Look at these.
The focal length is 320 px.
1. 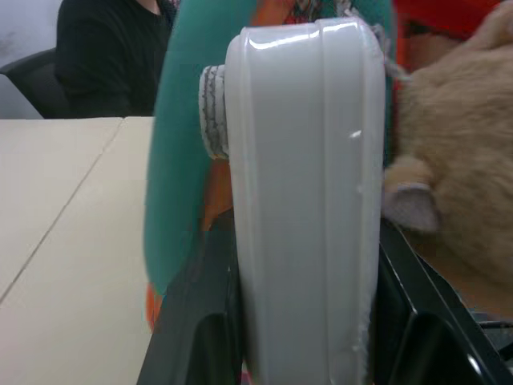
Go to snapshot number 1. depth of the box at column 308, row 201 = 6.0 cm
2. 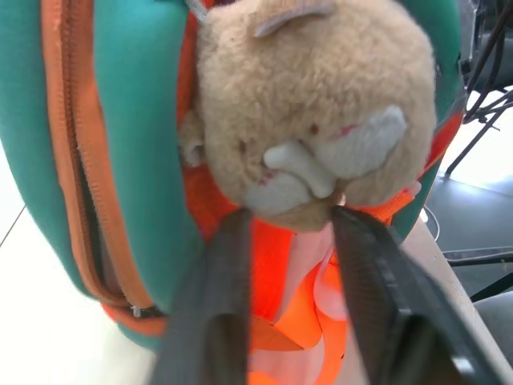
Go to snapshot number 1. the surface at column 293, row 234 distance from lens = 6.0 cm
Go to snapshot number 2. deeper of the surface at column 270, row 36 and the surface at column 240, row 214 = the surface at column 240, row 214
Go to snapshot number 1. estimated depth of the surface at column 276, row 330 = 6.4 cm
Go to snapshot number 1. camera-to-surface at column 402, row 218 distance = 7.9 cm
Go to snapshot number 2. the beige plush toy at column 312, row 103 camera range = 7.9 cm
